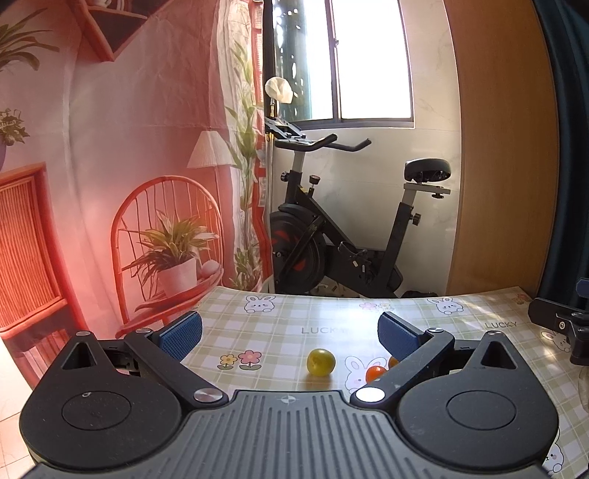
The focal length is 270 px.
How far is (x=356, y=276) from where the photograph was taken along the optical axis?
4.246 ft

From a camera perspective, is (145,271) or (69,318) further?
(145,271)

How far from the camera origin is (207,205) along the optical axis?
0.823m

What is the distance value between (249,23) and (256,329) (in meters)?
1.277

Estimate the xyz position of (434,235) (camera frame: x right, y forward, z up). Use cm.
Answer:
(78.7, 135.5, 6.9)

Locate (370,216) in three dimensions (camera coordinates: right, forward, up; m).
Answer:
(0.446, 1.476, 0.180)

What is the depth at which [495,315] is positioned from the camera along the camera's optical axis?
19.56 inches

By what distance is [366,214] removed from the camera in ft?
4.872

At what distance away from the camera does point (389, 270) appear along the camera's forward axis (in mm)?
1179

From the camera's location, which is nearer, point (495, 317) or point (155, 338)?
point (155, 338)

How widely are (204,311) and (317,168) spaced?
46.61 inches

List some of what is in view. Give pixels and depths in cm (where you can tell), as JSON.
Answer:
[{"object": "exercise bike", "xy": [331, 236], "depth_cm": 131.4}, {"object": "orange fruit", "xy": [376, 373]}, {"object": "yellow-green fruit", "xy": [321, 362], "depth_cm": 39.3}, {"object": "green checked cloth", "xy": [280, 324], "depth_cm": 55.5}]

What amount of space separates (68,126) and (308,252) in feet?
3.870

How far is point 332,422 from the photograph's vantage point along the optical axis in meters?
0.051

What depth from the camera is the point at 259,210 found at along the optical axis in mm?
1307

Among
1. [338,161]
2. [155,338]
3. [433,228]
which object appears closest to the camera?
[155,338]

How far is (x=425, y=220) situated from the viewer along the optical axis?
1360 mm

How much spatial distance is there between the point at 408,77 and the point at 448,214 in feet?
2.649
